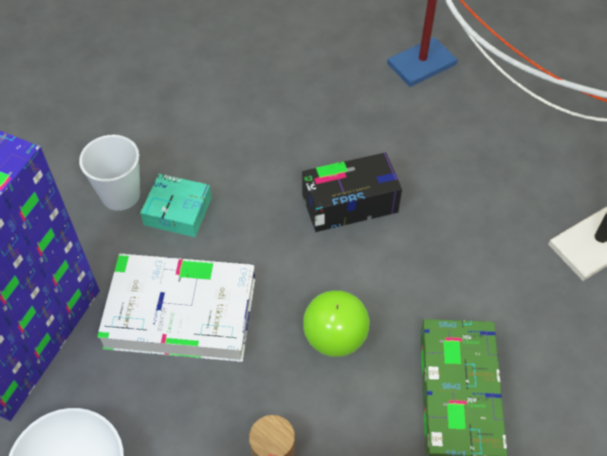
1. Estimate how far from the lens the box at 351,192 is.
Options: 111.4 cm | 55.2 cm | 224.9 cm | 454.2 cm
111.4 cm
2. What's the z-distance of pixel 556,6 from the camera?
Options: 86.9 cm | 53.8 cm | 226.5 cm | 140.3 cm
140.3 cm
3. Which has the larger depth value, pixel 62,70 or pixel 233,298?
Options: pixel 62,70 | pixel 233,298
pixel 62,70
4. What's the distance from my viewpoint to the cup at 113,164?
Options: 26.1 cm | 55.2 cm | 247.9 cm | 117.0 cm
117.0 cm
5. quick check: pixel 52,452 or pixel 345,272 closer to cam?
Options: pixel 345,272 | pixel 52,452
pixel 52,452
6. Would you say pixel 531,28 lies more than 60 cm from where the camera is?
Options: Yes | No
Yes
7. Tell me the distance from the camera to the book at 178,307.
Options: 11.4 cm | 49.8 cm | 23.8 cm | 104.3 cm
104.3 cm
